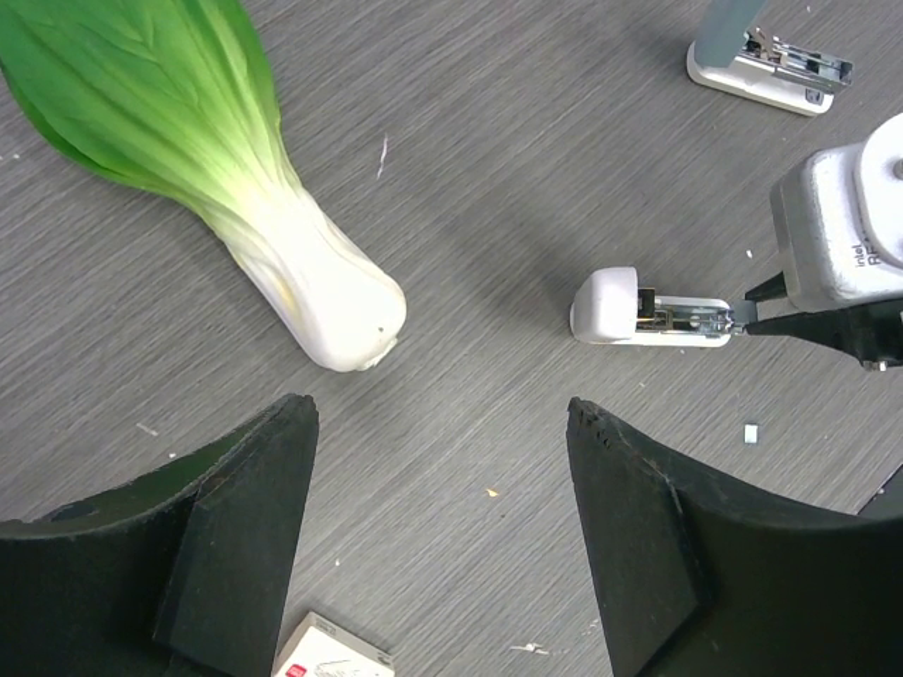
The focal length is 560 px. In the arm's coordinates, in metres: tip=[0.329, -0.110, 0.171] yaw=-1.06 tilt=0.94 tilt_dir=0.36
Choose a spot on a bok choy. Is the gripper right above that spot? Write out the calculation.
Bok choy: pixel (151, 92)
Spot straight below the gripper: (384, 388)
Gap right in the image ≈ -0.100 m
Gap up in the image ≈ 0.119 m
Image right, in the arm's axes = (cos(yaw), sin(yaw)) = (cos(-1.06), sin(-1.06)) = (0.489, -0.872)
Image up, in the arm's axes = (-sin(yaw), cos(yaw)) = (0.872, 0.489)
Move = gap right × image right + gap up × image up = -0.100 × (0.489, -0.872) + 0.119 × (0.872, 0.489) = (0.055, 0.145) m
Goal = tip + move = (0.329, -0.110) + (0.055, 0.145) = (0.384, 0.035) m
Distance to move = √(0.055² + 0.145²) = 0.155 m
Lined up (within 0.02 m)? 0.155 ≥ 0.02, so no
